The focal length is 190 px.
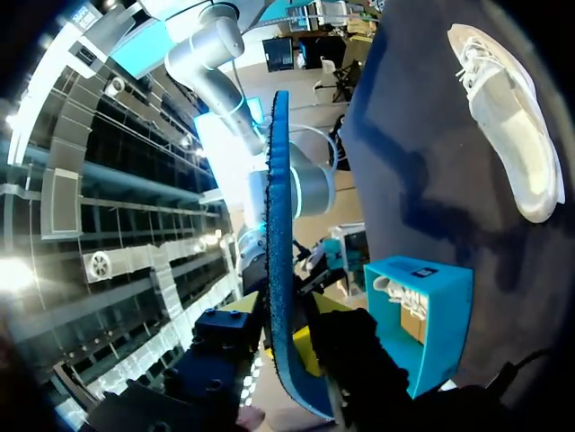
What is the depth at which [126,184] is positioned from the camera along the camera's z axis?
3308 mm

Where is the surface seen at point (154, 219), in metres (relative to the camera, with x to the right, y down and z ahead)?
(-3.777, -0.049, 4.581)

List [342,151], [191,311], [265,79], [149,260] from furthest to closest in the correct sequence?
[191,311] > [149,260] > [265,79] > [342,151]

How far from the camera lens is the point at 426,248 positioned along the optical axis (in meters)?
0.412

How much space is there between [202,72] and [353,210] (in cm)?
224.8

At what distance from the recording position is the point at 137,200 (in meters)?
4.009

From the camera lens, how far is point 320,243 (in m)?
1.925

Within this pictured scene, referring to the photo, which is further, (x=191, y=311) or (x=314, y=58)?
(x=191, y=311)

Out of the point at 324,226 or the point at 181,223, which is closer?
the point at 324,226

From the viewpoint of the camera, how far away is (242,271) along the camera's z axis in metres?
0.273

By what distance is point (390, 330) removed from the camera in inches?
21.86

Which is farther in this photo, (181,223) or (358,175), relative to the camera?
(181,223)

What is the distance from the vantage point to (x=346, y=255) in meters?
1.855

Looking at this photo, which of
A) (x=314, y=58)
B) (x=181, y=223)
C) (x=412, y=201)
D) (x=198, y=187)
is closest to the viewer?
(x=412, y=201)

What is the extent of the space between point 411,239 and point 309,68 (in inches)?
100.34

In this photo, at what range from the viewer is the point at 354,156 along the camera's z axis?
831 mm

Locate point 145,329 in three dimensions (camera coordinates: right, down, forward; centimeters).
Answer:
(-366.4, 284.1, 333.3)

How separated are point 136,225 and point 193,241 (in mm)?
2043

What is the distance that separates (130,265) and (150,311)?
1470 millimetres

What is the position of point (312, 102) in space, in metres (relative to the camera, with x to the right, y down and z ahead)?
(0.330, -1.466, 2.013)

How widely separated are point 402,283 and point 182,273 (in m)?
5.965

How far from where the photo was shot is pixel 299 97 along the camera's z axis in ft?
6.652

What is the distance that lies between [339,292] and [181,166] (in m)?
6.055
